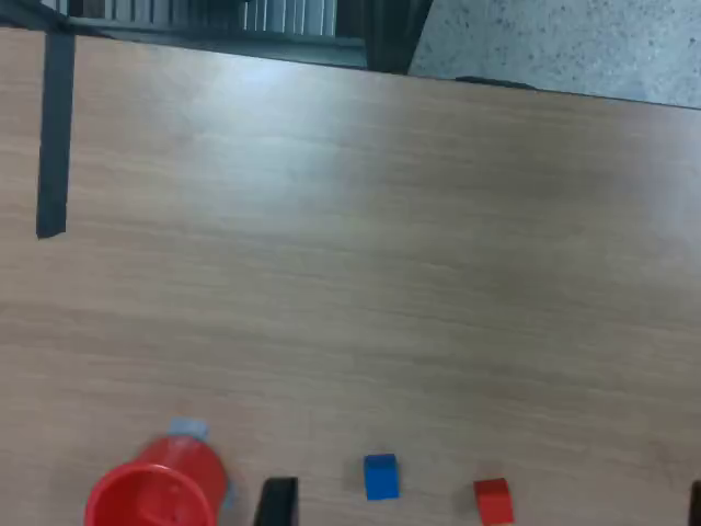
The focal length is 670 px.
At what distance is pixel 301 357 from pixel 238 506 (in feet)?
0.450

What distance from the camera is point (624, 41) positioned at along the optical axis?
1.183 meters

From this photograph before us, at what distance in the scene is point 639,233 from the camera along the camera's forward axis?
1.686 feet

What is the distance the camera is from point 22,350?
544mm

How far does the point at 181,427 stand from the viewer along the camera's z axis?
0.549m

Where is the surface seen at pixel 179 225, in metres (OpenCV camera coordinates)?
(-0.133, -0.031, 0.525)

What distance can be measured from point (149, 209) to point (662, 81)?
1.009 m

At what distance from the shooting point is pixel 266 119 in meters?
0.512

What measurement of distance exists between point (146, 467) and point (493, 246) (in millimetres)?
302

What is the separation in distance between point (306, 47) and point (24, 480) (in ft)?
2.432

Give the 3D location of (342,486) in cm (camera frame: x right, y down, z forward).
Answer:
(-0.6, 18.1, 55.1)

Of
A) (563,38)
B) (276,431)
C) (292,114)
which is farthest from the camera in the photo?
(563,38)

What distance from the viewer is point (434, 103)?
505 millimetres

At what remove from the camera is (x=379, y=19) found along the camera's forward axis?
64.6 cm

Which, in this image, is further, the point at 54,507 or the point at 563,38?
the point at 563,38

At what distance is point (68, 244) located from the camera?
531 millimetres

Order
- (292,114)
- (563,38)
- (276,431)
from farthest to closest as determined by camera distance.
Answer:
(563,38) → (276,431) → (292,114)

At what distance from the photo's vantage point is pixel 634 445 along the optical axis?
0.537m

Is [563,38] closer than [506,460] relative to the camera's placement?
No

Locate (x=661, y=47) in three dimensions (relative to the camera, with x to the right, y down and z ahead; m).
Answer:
(0.544, -0.380, 1.181)

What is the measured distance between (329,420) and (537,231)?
22.3 centimetres

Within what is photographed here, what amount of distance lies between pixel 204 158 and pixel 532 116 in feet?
0.824

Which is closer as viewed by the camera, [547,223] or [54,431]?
[547,223]
